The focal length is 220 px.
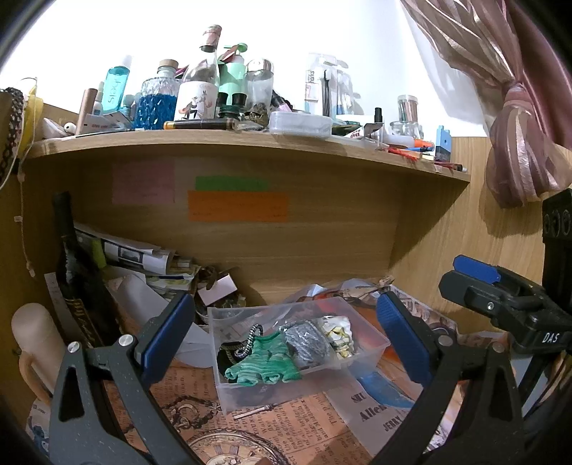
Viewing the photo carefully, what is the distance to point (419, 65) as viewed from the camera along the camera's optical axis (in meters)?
0.411

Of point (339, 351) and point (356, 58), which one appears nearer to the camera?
point (339, 351)

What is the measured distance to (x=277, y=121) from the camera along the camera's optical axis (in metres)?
0.195

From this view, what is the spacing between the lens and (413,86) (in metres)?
0.452

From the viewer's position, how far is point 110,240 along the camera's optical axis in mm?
257

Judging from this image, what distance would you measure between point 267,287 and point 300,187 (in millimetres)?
238

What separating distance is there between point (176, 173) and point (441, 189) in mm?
565

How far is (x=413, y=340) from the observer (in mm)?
70

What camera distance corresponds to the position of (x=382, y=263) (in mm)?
577

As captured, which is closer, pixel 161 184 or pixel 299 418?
pixel 299 418

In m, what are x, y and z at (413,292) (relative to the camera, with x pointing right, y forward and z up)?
(0.329, 0.482, -0.155)

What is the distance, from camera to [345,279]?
55.6cm

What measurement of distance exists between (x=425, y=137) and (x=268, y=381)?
0.544 metres

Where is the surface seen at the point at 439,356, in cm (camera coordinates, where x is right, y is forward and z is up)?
(5.8, 5.7, -4.7)

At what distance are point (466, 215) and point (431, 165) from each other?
169mm

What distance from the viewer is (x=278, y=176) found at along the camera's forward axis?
44.0 centimetres

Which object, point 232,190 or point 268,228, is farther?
point 268,228
